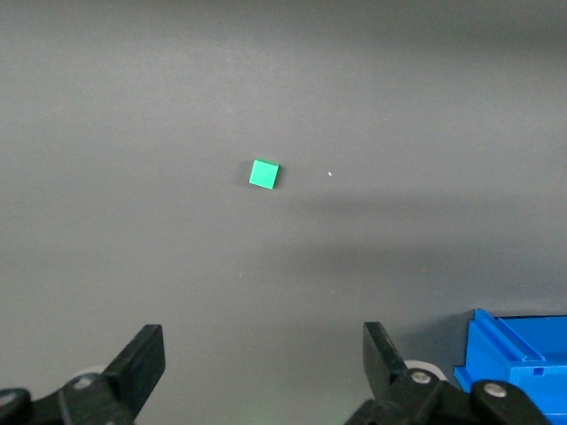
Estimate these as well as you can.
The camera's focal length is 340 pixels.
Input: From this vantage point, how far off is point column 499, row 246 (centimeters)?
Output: 56 cm
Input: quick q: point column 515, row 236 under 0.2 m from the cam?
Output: No
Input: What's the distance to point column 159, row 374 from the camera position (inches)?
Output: 6 in
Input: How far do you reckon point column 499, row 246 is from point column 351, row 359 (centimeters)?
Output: 32 cm
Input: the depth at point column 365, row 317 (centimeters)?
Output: 60 cm
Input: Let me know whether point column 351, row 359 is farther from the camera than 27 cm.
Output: Yes
